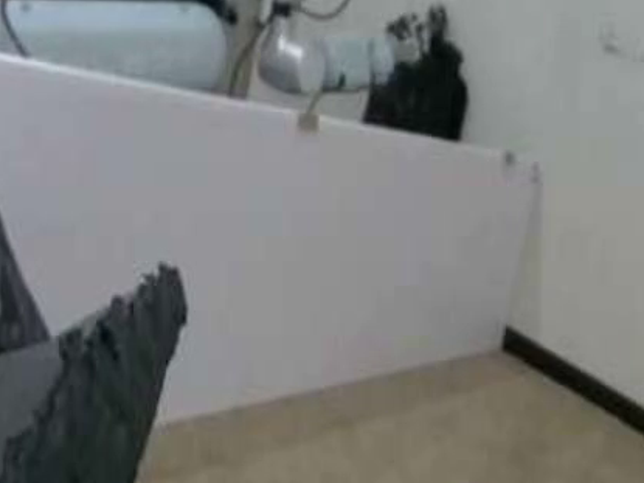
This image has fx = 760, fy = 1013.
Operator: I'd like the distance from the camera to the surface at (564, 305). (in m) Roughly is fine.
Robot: Estimated at 1.88 m.
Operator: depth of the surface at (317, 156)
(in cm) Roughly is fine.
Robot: Somewhere near 135 cm.
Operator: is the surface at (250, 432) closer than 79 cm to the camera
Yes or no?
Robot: No
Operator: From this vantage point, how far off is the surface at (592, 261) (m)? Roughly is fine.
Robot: The depth is 1.83 m.
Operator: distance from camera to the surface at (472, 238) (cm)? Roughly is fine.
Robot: Looks like 176 cm.
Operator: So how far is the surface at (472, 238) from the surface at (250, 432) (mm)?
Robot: ~716 mm
